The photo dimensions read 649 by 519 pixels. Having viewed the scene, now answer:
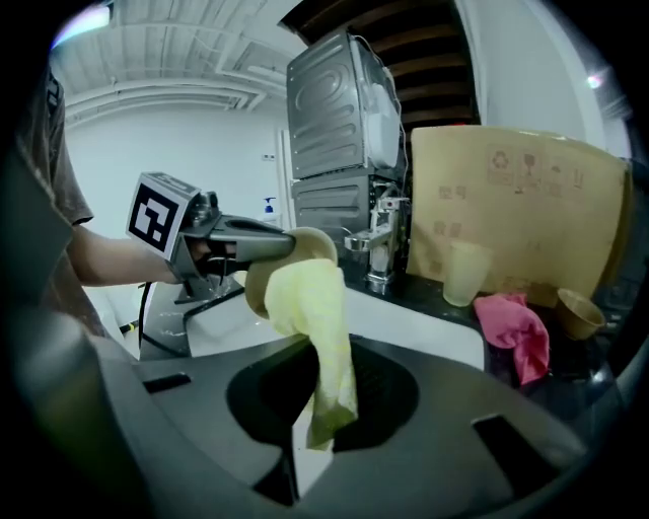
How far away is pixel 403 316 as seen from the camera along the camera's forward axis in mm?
230

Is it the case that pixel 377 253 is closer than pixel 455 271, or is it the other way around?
pixel 455 271

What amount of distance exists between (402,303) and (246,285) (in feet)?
0.829

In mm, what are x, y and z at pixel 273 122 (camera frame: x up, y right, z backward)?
(2070, -809, -1810)

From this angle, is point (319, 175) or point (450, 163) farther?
point (319, 175)

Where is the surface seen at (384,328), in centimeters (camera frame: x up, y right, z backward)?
(-10.9, 8.9, -21.3)

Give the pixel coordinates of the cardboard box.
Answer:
(517, 202)

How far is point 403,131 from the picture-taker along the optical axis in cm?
65.2

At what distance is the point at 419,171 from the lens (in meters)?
0.255

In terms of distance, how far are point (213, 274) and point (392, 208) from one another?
306 mm

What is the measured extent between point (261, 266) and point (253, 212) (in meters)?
2.169

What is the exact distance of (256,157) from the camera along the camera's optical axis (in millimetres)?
1836

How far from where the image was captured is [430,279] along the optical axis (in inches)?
11.94

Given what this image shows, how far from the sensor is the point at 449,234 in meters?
0.263

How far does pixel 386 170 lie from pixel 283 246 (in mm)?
698

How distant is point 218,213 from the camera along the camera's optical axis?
6.90 inches

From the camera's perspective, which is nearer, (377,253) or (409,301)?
(409,301)

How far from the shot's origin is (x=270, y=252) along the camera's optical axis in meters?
0.177
